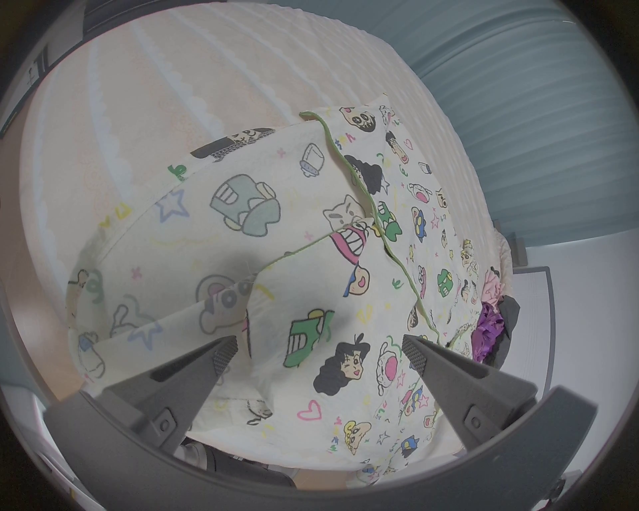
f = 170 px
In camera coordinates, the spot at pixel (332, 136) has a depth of 148 mm.
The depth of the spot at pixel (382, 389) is 156 mm.
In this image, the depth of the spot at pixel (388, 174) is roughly 210 mm.
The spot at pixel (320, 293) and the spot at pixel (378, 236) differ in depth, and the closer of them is the spot at pixel (320, 293).
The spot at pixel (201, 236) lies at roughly 94 mm from the camera.
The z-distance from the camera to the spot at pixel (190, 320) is 85 mm.
